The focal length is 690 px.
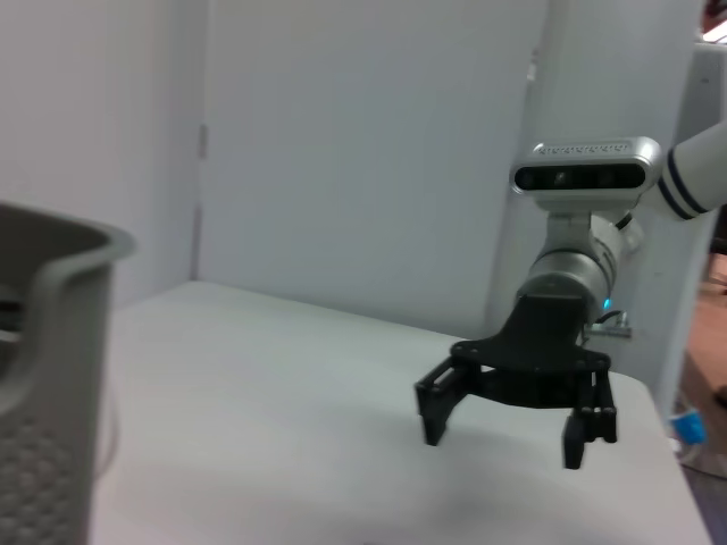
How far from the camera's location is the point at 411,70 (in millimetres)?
845

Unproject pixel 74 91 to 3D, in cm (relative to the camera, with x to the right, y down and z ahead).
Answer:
(-26.0, -17.2, 64.5)

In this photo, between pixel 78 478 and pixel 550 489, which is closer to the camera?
pixel 78 478

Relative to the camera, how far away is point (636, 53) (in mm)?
817

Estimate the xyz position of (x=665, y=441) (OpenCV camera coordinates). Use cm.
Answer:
(28.9, 15.4, 65.5)

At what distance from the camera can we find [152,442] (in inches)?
20.51

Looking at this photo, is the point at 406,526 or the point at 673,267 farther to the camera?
the point at 673,267

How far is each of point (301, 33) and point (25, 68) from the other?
14.55 inches

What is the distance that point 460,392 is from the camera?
1.407 ft

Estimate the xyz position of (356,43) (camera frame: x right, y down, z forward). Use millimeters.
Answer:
(0, -286, 850)

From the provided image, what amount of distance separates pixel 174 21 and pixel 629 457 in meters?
0.66

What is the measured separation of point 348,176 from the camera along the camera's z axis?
888 mm

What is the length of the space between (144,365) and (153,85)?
31.9 centimetres

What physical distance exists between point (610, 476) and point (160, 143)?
591mm

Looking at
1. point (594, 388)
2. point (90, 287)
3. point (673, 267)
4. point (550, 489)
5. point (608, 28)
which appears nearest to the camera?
point (90, 287)

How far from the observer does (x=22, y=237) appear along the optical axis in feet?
1.02

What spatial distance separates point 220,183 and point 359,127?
0.20m

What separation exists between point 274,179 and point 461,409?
0.41m

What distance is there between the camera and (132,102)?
740 millimetres

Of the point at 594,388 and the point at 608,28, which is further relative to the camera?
the point at 608,28

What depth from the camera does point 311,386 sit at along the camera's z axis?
2.163ft

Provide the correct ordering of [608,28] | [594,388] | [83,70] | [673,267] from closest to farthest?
[594,388]
[83,70]
[608,28]
[673,267]

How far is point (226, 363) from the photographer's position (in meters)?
0.69
